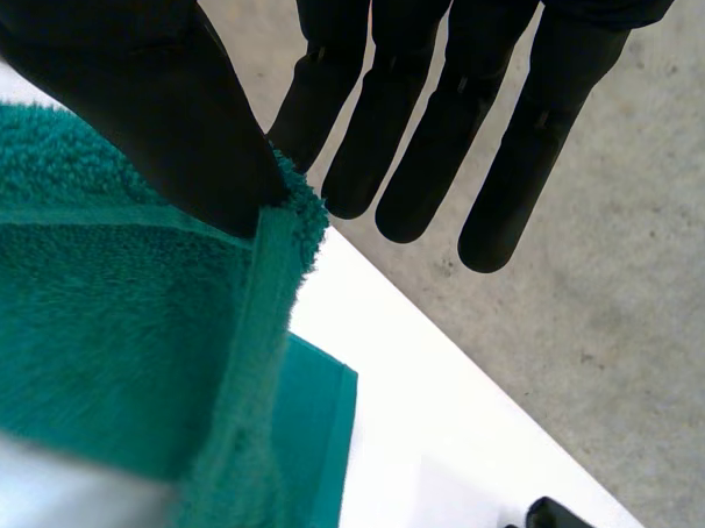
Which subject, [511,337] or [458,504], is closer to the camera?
[458,504]

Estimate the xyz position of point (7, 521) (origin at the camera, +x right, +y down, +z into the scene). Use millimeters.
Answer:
(-146, 109, 192)

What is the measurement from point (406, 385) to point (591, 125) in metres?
0.359

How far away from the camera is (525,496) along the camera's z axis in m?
0.436

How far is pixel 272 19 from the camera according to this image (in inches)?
27.13

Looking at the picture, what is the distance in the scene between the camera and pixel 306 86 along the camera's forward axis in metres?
0.130

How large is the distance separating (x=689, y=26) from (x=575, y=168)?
0.169 metres

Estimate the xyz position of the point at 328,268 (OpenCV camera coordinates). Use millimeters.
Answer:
(-30, 5, 572)

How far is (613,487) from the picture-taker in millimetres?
569

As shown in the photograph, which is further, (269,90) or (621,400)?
(269,90)

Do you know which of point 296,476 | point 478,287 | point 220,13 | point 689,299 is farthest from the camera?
point 220,13

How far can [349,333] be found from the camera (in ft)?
1.547

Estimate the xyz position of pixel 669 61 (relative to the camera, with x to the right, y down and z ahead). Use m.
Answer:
(0.330, -0.211, 0.476)

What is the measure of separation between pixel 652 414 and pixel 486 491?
269 millimetres

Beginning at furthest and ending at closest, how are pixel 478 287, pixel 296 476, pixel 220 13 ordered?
pixel 220 13 → pixel 478 287 → pixel 296 476

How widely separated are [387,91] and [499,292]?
1.661 feet

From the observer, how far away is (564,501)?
47.9 centimetres

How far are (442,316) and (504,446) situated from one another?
0.194m

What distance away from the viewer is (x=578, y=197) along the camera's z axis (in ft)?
1.766

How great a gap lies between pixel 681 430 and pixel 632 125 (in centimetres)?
35.0

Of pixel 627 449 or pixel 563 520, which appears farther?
pixel 627 449

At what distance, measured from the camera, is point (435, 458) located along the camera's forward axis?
395 mm

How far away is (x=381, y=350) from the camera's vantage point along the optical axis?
0.481m
